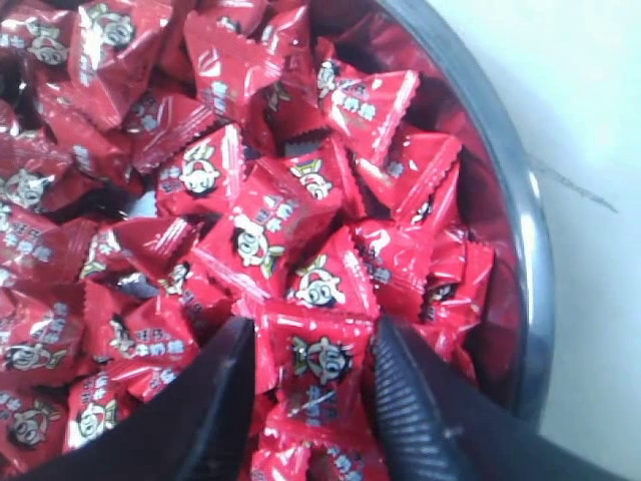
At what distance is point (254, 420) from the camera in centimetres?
15.1

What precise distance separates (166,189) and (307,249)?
0.173ft

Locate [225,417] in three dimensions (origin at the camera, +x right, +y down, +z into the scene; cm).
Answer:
(-1.6, 3.4, 8.5)

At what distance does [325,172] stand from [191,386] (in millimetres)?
87

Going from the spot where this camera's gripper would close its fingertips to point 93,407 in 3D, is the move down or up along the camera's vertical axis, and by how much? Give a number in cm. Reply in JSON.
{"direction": "down", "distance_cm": 2.9}

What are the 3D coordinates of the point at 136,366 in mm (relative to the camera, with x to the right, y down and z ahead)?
(-59, 48, 161)

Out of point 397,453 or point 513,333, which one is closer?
point 397,453

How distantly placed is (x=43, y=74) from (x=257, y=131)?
0.08 metres

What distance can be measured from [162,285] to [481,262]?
0.10 metres

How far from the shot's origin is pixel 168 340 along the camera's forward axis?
6.03 inches

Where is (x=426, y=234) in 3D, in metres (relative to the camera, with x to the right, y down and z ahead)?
(0.032, 0.005, 0.146)

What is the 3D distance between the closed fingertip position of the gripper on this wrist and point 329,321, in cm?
1.0

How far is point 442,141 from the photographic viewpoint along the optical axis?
14.2cm

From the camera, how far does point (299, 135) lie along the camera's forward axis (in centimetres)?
16.3

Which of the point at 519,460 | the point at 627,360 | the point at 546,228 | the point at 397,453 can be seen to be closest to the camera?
the point at 519,460

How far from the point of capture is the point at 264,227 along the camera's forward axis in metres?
0.14

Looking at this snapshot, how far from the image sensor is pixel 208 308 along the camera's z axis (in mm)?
158

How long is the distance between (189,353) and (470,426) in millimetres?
103

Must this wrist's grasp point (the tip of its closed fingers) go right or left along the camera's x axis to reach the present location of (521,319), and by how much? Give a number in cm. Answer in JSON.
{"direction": "right", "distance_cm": 5.3}

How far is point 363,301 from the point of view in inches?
5.26

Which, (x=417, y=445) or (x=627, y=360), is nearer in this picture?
(x=417, y=445)

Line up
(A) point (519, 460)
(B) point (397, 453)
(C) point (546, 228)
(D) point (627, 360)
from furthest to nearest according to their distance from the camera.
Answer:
1. (D) point (627, 360)
2. (C) point (546, 228)
3. (B) point (397, 453)
4. (A) point (519, 460)

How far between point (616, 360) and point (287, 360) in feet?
0.35

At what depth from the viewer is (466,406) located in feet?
0.26

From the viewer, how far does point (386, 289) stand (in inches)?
5.64

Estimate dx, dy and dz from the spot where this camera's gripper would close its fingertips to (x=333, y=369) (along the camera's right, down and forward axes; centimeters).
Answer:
(0.4, 0.7, 0.8)
